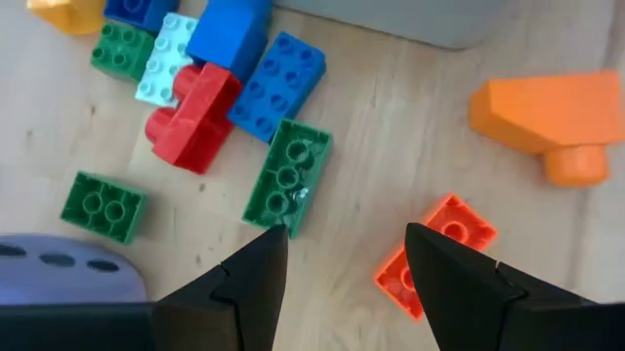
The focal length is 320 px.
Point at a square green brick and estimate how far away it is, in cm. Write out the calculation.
Position in the image: (103, 206)
Edges: (69, 193), (140, 220)
Size in pixels = √((140 − 69)² + (220 − 193)²) = 76 px
Real size ≈ 4.7 cm
Distance from the camera = focal length × real size ÷ size in pixels = 320 × 4.7 ÷ 76 = 19.8 cm
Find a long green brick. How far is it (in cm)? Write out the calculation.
Position in the image: (289, 175)
Edges: (262, 167), (316, 188)
Size in pixels = √((316 − 262)² + (188 − 167)²) = 58 px
Real size ≈ 3.2 cm
Distance from the camera = focal length × real size ÷ size in pixels = 320 × 3.2 ÷ 58 = 17.7 cm
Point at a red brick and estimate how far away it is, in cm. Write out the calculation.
Position in the image: (195, 115)
Edges: (167, 161), (225, 69)
Size in pixels = √((225 − 167)² + (161 − 69)²) = 109 px
Real size ≈ 6.1 cm
Distance from the camera = focal length × real size ÷ size in pixels = 320 × 6.1 ÷ 109 = 17.9 cm
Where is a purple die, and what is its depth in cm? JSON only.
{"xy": [59, 265], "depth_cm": 16.2}
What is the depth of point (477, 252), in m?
0.080
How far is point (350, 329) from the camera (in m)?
0.185
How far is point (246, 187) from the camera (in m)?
0.201
